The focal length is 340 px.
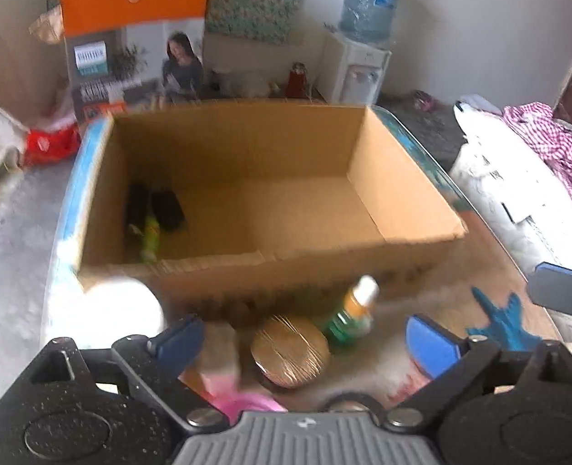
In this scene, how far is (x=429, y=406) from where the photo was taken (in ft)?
0.20

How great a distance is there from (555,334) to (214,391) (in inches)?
16.99

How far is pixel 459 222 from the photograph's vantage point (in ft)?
0.91

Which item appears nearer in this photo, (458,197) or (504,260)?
(504,260)

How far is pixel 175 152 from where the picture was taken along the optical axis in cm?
38.8

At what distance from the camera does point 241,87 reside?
1.64 m

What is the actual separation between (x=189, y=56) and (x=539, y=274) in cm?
110.5

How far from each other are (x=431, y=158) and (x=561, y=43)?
260.1 centimetres

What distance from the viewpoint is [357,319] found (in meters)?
0.26

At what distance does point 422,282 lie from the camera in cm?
32.9

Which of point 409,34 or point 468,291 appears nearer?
point 468,291

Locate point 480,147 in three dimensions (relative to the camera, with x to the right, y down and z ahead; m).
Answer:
(0.412, -0.185, 0.625)

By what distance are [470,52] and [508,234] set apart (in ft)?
6.03

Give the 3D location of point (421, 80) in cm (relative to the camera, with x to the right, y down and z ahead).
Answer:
(84.7, -97.5, 188.8)

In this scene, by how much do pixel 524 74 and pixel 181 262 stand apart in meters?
2.76

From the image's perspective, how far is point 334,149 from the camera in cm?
44.6

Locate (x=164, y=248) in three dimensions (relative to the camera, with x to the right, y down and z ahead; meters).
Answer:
(-0.132, 0.017, 0.355)

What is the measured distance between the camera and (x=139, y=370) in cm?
7.7

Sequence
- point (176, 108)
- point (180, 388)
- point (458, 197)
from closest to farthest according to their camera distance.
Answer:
point (180, 388), point (176, 108), point (458, 197)

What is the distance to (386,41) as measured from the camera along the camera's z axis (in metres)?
1.48

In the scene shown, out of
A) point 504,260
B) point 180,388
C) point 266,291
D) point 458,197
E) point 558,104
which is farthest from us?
point 558,104

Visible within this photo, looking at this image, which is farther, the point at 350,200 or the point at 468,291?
the point at 350,200

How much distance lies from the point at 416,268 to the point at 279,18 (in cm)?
165.0
